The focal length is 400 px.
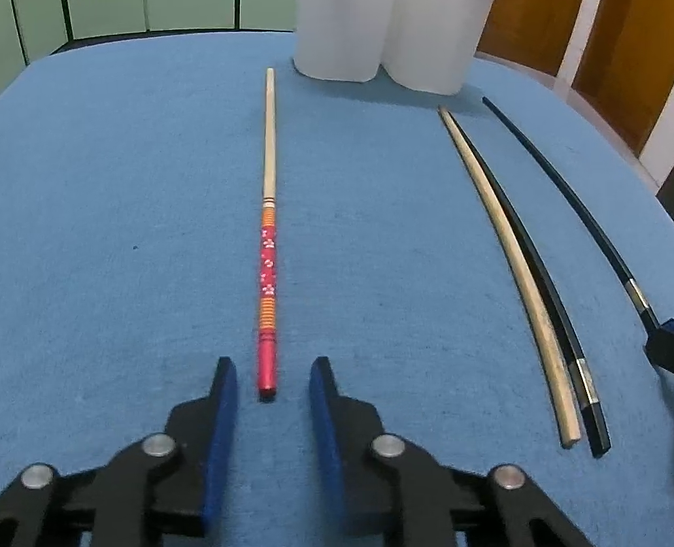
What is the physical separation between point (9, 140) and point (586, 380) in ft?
1.14

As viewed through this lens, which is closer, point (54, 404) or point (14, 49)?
point (54, 404)

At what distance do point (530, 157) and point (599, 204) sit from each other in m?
0.06

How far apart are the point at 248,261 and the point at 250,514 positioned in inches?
3.69

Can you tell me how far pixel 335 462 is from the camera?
77 mm

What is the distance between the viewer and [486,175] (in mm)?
222

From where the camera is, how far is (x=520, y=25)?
2.09m

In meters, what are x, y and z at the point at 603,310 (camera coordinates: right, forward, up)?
(0.138, 0.172, -0.018)

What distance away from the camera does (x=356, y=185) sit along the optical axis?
0.20 meters

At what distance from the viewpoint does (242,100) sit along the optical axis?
240 millimetres

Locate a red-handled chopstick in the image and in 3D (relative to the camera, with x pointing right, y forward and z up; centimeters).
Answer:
(267, 265), at (-2.6, 15.0, 0.3)

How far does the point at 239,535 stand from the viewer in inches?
3.61

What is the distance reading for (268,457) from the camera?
4.27 inches

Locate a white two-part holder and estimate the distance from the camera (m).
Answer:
(393,20), 0.254 m

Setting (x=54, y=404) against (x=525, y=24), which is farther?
(x=525, y=24)

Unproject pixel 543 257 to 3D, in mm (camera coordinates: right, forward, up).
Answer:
(107, 187, 8)

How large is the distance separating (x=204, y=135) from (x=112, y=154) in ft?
0.18

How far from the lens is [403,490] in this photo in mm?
67

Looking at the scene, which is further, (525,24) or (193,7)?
(525,24)
